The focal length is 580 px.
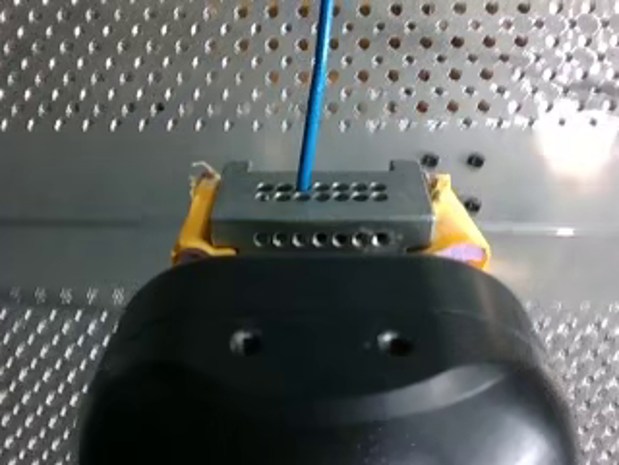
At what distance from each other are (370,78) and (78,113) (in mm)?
203

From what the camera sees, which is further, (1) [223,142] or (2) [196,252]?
(1) [223,142]

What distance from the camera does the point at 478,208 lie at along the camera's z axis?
40.0cm

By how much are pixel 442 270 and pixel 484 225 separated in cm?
33.4

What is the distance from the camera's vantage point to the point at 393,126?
15.47 inches

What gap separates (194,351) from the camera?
2.83 inches

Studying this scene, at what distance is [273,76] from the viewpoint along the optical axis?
0.392 metres

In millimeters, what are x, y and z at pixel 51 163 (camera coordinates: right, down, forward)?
(-185, -49, 414)

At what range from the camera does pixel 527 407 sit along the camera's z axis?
68 millimetres

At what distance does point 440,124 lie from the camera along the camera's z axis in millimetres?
391

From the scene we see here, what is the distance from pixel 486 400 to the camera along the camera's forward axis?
67 millimetres

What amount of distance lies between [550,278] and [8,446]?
446mm

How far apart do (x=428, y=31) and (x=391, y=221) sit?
0.985 ft

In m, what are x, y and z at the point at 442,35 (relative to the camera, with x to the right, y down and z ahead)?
(0.085, -0.126, 0.377)

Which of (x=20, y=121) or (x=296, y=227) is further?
(x=20, y=121)

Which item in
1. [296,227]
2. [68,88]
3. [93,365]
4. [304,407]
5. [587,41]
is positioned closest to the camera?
[304,407]

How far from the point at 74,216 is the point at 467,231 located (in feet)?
1.208

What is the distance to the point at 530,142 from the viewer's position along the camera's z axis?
0.390 m

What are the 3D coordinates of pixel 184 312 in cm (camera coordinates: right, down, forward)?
(-1.7, 1.1, 7.9)

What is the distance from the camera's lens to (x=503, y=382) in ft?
0.225

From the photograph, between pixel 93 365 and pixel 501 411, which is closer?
pixel 501 411

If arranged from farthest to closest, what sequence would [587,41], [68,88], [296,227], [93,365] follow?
[93,365] → [68,88] → [587,41] → [296,227]

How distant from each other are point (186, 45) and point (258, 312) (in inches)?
13.76
